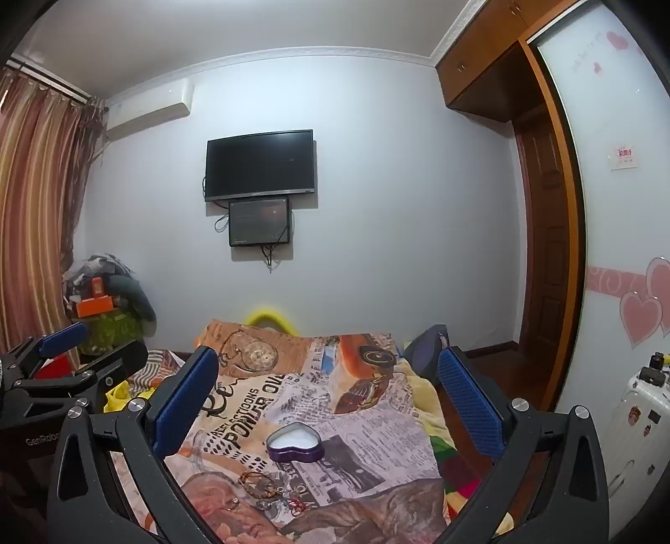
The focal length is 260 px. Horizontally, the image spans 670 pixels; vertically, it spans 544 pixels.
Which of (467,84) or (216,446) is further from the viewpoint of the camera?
(467,84)

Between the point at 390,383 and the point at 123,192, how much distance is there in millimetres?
2231

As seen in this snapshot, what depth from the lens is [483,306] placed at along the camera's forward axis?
5.905 feet

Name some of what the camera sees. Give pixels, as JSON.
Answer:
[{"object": "brownish beaded bracelet", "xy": [256, 483]}]

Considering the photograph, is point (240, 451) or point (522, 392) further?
point (522, 392)

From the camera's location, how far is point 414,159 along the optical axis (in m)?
1.633

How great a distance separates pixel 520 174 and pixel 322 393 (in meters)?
2.264

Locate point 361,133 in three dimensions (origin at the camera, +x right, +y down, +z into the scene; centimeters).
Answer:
(24.4, -99.7, 159.3)

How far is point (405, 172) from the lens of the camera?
1.641 m

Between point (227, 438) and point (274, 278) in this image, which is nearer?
point (227, 438)

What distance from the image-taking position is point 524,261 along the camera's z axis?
171.3 centimetres

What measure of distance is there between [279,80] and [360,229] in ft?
4.303

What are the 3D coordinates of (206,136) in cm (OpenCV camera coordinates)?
(-87.3, -101.8, 153.4)

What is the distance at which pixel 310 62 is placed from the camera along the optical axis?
149.9 centimetres

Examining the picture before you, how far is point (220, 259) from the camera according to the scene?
1647 mm

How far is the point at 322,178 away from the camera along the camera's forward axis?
1.619m

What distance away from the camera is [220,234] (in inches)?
64.10

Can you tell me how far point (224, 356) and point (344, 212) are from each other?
118.5 centimetres
